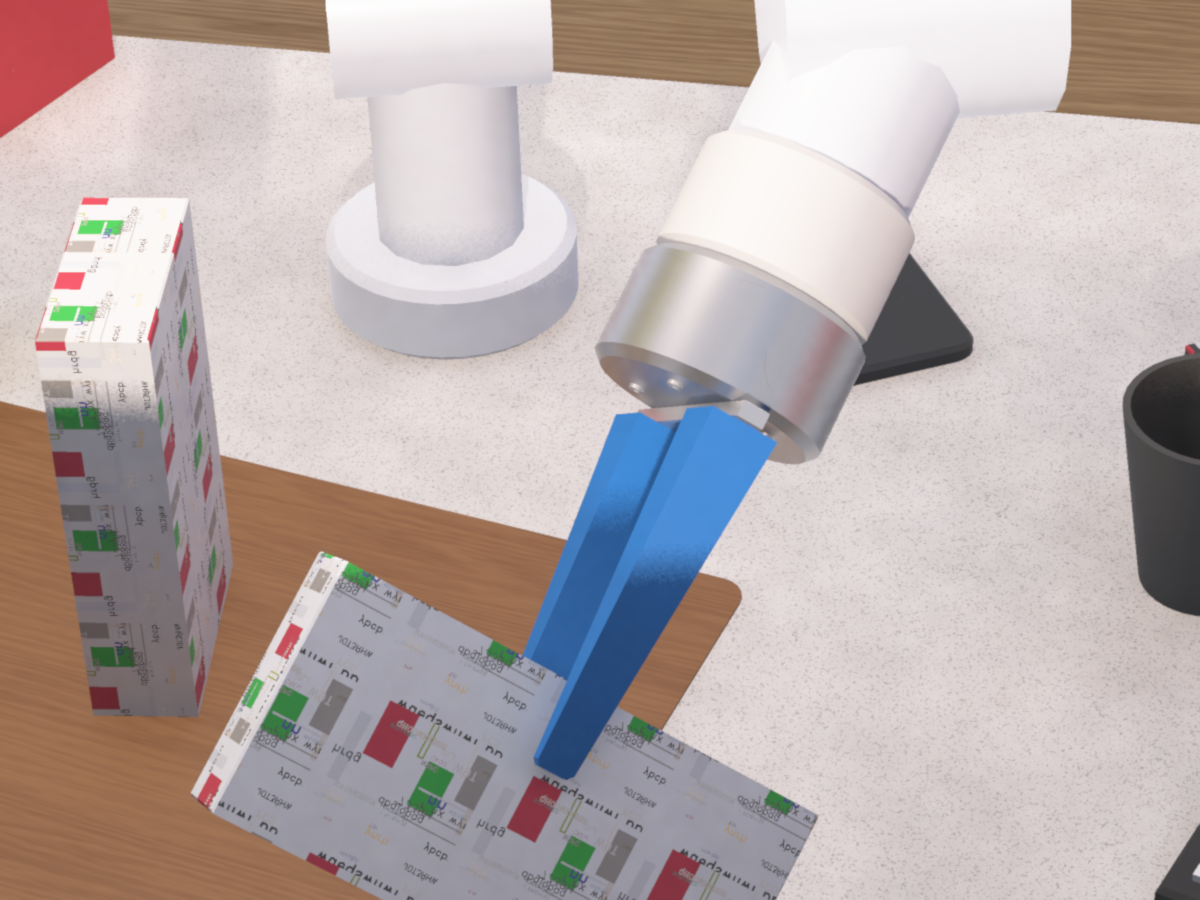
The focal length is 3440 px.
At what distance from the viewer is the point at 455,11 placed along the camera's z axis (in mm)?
1365

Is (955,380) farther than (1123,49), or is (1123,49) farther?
(1123,49)

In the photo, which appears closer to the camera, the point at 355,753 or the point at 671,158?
the point at 355,753

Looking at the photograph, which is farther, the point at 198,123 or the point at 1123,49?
the point at 1123,49

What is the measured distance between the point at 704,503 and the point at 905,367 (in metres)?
0.414

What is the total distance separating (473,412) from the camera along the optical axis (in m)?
1.421

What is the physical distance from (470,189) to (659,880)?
454 millimetres

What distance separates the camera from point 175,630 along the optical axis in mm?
1246

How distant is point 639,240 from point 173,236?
34.5 centimetres

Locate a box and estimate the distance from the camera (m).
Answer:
(451, 777), 1.025 m

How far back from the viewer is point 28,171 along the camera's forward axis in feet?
5.189

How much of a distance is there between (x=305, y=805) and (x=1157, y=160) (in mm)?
687

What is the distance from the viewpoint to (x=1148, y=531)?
129.0 cm

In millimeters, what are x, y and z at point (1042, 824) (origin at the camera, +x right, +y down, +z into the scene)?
(156, 132, 1214)

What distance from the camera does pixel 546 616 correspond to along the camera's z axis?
3.540 feet

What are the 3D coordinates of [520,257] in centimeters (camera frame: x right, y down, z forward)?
(-3.4, -8.1, 144.9)

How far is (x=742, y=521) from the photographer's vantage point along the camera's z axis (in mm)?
1357

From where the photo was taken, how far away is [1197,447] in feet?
4.329
